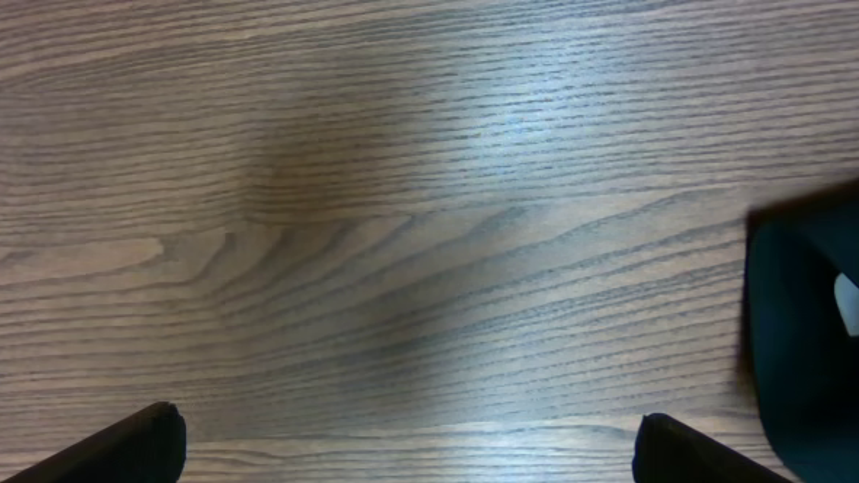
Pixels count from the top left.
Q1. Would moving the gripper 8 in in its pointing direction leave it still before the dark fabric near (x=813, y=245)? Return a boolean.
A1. False

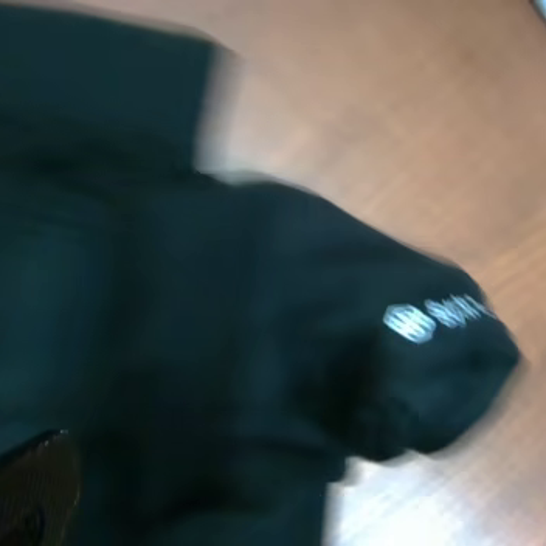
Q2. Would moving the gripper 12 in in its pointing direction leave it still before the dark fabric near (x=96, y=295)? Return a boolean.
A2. False

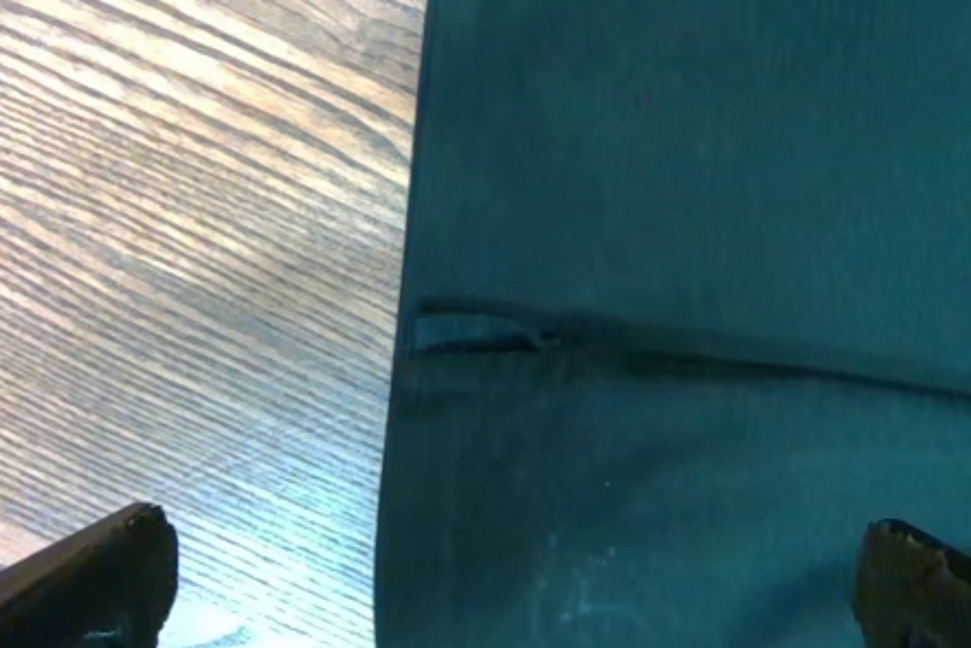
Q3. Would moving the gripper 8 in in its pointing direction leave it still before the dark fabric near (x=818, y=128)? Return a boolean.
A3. False

